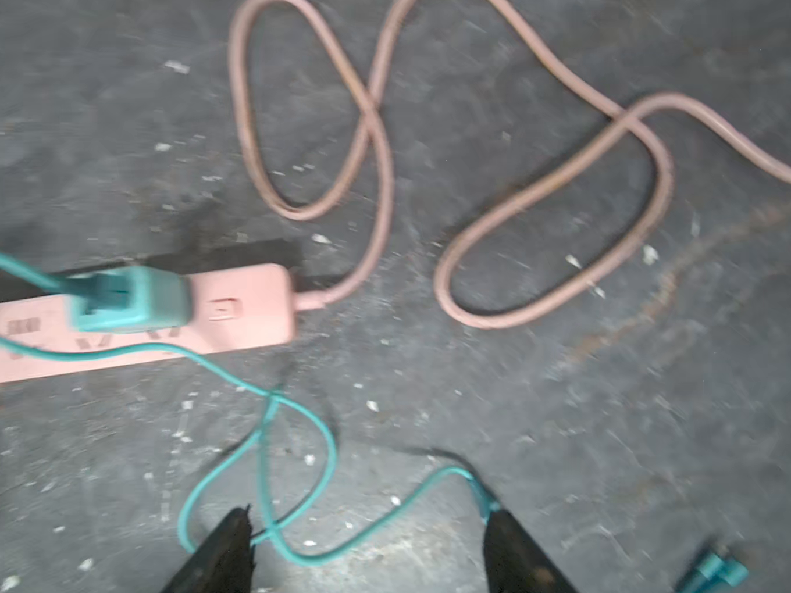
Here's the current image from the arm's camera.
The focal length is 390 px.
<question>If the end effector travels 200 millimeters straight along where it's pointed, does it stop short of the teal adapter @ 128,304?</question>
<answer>No</answer>
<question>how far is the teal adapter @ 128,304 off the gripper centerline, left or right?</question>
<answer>Maybe 11.4 centimeters to the left.</answer>
